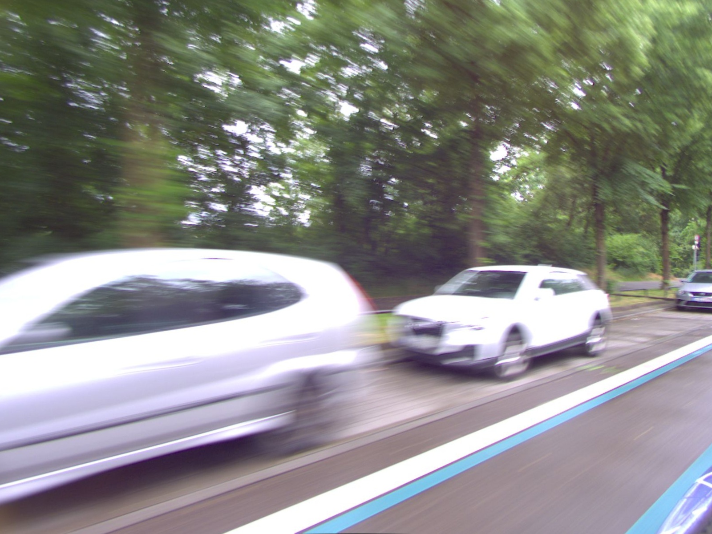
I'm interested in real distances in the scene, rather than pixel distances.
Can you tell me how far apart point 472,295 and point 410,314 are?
1.00m

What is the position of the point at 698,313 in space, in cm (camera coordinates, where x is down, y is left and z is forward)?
(143, -1085, 1400)

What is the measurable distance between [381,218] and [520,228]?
10497mm

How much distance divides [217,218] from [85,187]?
4.12 metres

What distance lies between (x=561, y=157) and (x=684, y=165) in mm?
5956

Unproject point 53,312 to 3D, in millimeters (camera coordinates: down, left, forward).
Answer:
(297, 2066, 3021)

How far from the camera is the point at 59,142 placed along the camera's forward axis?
32.9 feet

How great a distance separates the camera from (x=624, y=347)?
8130 millimetres

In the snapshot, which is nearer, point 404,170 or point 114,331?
point 114,331

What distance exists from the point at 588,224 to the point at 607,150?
759 inches

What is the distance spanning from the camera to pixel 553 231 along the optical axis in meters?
26.9

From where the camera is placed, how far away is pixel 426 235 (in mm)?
24556

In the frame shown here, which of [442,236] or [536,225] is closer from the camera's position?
[442,236]

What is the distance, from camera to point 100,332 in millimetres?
3964

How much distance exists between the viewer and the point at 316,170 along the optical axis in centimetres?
2036

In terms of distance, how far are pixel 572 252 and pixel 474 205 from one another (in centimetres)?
2008

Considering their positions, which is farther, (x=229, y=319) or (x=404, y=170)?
(x=404, y=170)

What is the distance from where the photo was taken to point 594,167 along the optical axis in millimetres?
14997

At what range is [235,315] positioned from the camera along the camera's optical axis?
4.17 meters

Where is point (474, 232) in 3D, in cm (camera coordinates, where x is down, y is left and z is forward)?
(-88, -308, 1145)

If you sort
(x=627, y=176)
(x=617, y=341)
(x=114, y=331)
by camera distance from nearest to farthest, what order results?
(x=114, y=331) → (x=617, y=341) → (x=627, y=176)

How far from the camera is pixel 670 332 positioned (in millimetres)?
10073

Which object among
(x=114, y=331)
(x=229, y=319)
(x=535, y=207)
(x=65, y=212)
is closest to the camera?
(x=114, y=331)
